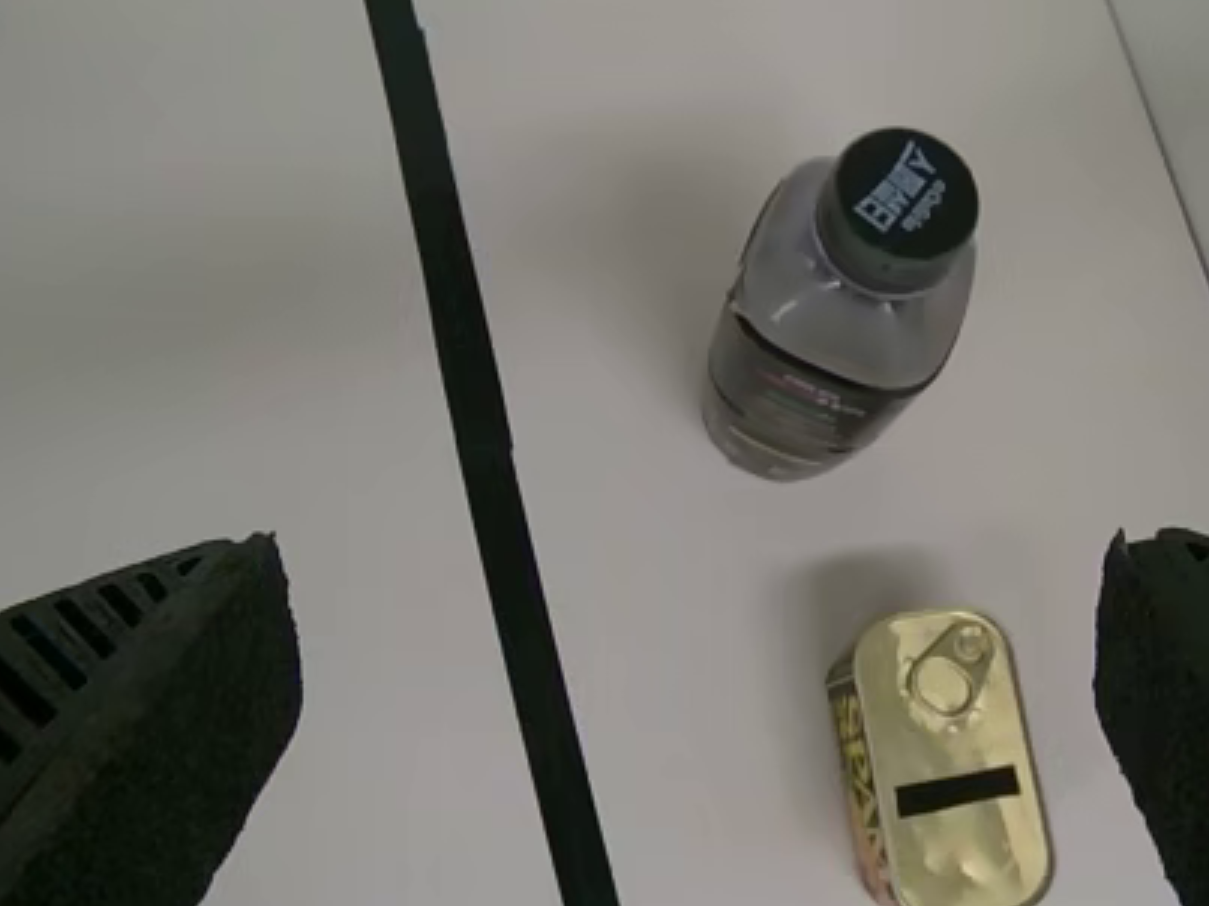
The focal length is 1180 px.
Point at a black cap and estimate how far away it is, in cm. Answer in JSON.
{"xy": [895, 214], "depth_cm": 29.6}
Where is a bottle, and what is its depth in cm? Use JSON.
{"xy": [844, 313], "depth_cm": 32.1}
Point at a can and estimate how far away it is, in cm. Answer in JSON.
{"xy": [931, 718], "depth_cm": 38.6}
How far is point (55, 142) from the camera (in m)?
0.426
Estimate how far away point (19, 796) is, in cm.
7.6
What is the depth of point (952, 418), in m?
0.466
